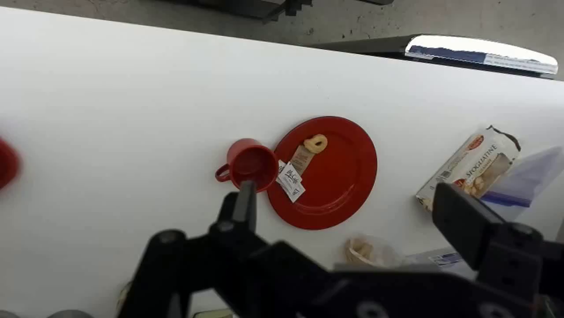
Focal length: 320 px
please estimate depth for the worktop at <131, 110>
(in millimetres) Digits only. 572
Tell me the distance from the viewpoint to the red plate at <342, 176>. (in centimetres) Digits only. 72.7
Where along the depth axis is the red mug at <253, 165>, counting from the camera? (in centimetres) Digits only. 65.8
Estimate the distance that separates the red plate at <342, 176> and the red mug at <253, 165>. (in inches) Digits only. 8.1
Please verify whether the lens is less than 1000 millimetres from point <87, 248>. yes
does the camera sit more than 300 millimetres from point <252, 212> no
